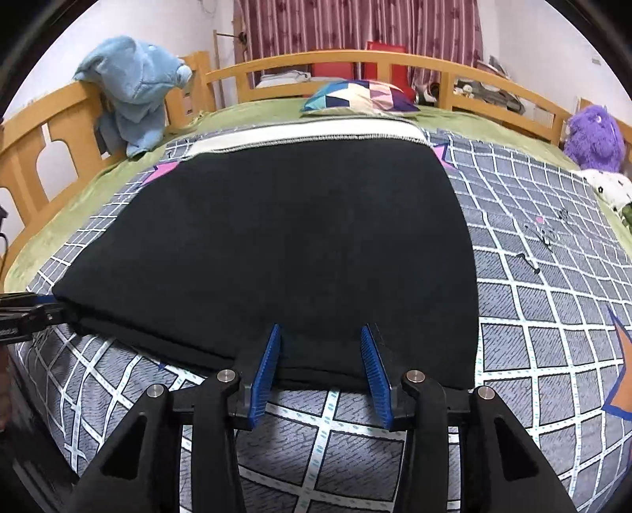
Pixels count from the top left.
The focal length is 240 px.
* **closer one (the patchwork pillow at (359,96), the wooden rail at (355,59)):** The patchwork pillow
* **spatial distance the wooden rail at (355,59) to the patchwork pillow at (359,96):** 36.7 cm
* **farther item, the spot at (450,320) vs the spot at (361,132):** The spot at (361,132)
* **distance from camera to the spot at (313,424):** 10.1 cm
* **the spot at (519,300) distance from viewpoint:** 14.3 cm
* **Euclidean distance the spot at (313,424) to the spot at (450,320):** 8.8 cm
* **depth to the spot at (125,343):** 12.5 cm
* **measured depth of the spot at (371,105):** 61.7 cm
